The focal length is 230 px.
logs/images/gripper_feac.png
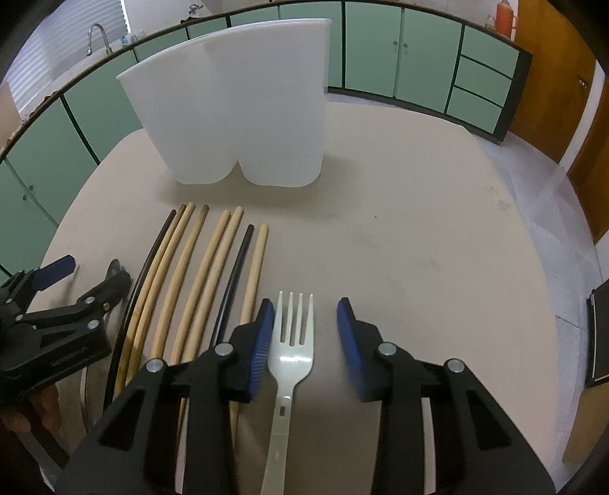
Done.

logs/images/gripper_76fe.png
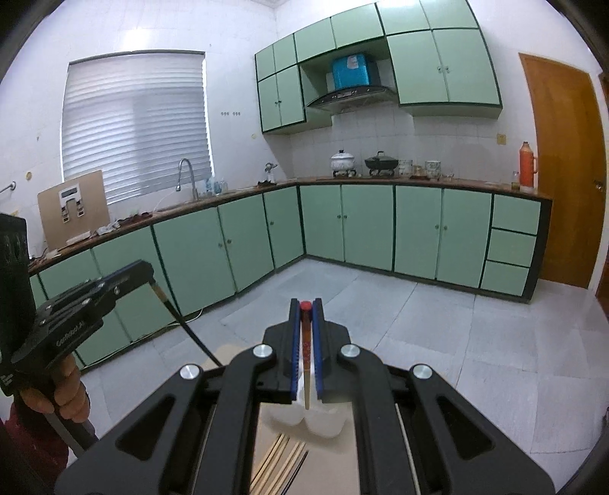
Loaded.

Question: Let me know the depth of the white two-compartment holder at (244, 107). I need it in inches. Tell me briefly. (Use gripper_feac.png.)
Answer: It's about 4.9 in away.

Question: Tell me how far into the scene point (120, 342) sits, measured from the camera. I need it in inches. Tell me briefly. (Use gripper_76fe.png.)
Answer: It's about 42.8 in away.

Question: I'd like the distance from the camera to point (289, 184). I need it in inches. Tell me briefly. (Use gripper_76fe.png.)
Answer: That's 81.8 in.

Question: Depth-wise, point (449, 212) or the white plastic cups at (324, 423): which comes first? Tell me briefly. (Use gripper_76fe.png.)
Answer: The white plastic cups at (324, 423) is closer.

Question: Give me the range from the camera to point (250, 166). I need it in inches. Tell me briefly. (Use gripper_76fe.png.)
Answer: That's 91.1 in.

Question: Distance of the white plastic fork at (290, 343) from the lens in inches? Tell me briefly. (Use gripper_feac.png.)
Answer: It's roughly 4.5 in from the lens.

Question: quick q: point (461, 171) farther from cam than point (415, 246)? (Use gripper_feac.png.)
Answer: Yes

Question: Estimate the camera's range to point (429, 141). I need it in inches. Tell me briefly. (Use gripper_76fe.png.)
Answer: Roughly 66.5 in from the viewpoint.

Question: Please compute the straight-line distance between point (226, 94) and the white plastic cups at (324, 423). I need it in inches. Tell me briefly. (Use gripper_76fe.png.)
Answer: Looks like 102.0 in.

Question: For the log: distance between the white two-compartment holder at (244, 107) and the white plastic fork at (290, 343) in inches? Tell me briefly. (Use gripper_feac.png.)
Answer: Best guess: 5.6 in.

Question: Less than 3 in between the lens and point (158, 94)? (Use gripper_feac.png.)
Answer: No

